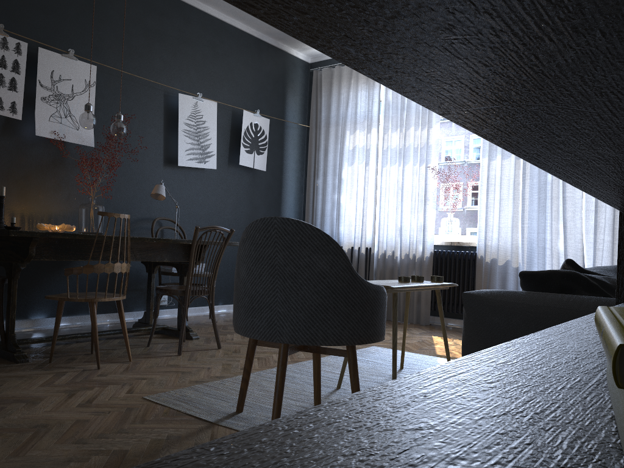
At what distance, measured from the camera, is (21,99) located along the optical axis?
3.83 m

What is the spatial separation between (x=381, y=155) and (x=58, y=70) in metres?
3.12

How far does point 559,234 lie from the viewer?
4571mm

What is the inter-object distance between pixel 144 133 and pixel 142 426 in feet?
10.7

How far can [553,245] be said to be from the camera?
4.54 metres

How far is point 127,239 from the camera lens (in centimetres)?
312

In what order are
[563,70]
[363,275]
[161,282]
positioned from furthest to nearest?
1. [363,275]
2. [161,282]
3. [563,70]

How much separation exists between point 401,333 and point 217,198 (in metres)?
2.26

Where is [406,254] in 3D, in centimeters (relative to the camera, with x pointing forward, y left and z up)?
(546, -96, -12)

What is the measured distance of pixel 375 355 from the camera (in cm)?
363

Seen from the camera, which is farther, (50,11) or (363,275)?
(363,275)

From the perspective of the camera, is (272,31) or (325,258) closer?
(325,258)

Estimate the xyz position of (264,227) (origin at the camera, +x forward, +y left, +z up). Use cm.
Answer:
(194, 17, 5)

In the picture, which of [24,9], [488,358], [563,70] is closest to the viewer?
[563,70]

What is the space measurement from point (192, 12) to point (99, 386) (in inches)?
151

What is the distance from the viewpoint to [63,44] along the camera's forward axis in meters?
4.15

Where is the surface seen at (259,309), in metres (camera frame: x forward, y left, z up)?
(2.00, 0.19, -0.25)

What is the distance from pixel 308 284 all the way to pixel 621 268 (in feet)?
3.22

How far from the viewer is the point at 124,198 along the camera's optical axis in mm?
4606

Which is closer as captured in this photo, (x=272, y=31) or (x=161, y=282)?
(x=161, y=282)

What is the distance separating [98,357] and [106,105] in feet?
7.86

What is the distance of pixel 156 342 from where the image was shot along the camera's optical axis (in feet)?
12.3

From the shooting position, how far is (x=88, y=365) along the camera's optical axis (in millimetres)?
2968
